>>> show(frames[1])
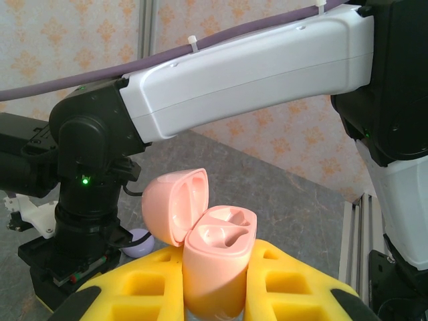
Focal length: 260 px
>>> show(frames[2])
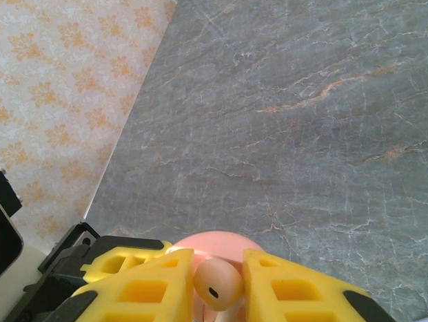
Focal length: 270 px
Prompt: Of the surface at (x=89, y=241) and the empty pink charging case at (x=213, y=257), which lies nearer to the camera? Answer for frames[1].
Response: empty pink charging case at (x=213, y=257)

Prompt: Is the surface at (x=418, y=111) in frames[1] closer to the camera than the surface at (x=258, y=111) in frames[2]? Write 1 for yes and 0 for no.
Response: 1

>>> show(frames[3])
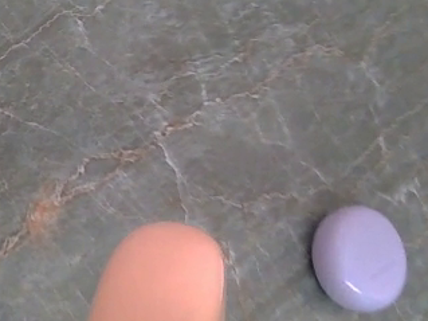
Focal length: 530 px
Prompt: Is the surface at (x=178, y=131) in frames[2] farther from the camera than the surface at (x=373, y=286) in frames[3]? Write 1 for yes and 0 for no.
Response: 1

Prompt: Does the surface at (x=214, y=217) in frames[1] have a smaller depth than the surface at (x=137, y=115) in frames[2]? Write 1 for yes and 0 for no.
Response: 1

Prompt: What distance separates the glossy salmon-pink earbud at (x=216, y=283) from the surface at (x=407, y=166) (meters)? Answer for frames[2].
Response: 0.258

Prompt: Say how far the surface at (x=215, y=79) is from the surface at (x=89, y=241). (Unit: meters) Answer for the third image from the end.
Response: 0.203

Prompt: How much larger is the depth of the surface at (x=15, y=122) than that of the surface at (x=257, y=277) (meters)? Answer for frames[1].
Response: 0.169

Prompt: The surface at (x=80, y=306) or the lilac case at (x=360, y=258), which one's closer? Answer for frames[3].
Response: surface at (x=80, y=306)

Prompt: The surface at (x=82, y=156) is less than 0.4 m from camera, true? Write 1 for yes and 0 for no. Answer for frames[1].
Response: 1

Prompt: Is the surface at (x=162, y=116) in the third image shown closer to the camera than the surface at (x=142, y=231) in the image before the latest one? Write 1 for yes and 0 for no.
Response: 1

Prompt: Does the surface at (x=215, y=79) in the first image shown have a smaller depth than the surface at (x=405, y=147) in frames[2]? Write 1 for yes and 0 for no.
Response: 1

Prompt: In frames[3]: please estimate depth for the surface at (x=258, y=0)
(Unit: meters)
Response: 0.282

